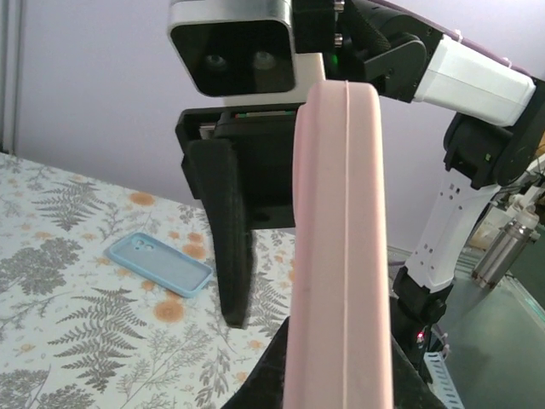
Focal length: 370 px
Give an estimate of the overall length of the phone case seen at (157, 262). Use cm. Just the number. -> 15.6
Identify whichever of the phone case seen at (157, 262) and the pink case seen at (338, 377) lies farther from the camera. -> phone case
